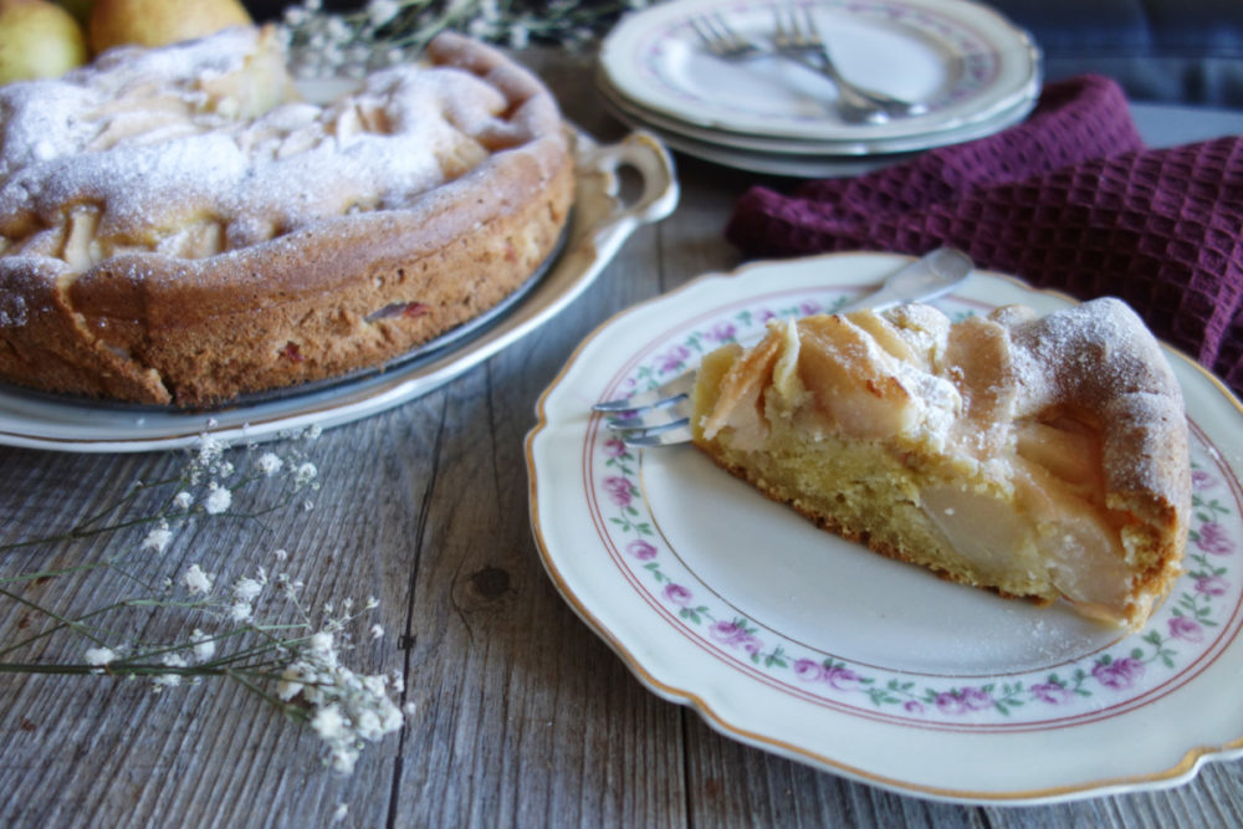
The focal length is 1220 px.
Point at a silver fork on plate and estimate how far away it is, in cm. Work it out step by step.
Pixel: (674, 393)
Edges: (614, 430), (968, 259)
Size in the image = √((968 - 614)² + (430 - 259)²) = 393 px
Physical size ≈ 11.5 cm
Distance = focal length × physical size / size in the image = 1220 × 11.5 / 393 = 35.7 cm
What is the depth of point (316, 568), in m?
0.32
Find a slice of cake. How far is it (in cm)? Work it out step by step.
Pixel: (972, 445)
Edges: (696, 385), (1188, 494)
Size in the image = √((1188 - 696)² + (494 - 385)²) = 504 px
Physical size ≈ 13.2 cm
Distance = focal length × physical size / size in the image = 1220 × 13.2 / 504 = 32.0 cm
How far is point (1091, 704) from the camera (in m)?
0.28
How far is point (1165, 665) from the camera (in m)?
0.28
